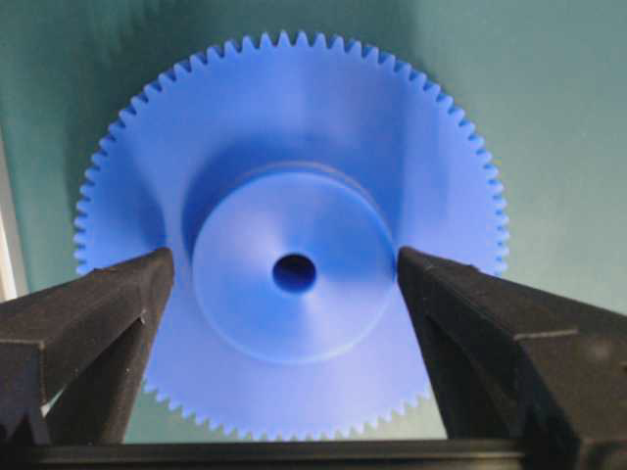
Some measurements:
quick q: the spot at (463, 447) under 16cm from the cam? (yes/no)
Yes
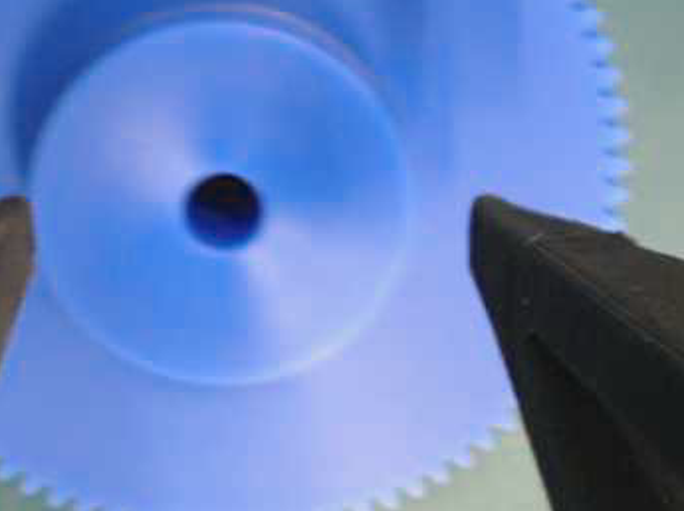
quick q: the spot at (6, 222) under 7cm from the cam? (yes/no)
No
